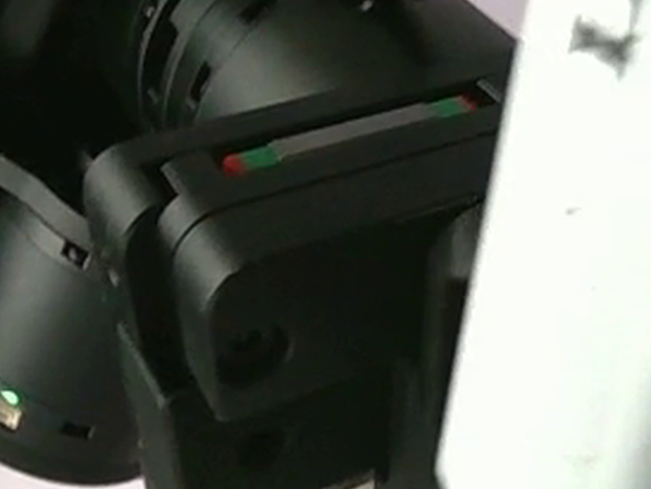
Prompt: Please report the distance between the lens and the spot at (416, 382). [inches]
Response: 4.9 inches

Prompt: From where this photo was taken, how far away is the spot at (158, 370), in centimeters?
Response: 12.6 centimeters

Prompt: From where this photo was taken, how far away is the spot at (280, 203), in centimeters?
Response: 11.3 centimeters

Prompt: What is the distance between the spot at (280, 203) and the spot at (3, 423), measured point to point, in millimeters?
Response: 115 millimeters

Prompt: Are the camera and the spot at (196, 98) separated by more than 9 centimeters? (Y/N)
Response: Y

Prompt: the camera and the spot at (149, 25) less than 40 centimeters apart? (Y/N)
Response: Y

